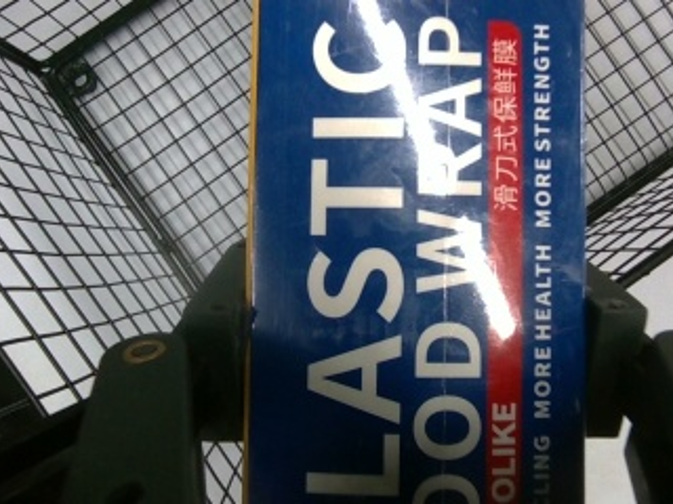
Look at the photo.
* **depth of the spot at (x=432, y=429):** 0.071 m
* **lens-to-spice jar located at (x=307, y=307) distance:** Not in the image
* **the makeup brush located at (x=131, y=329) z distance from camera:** No makeup brush visible
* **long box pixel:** (x=413, y=253)
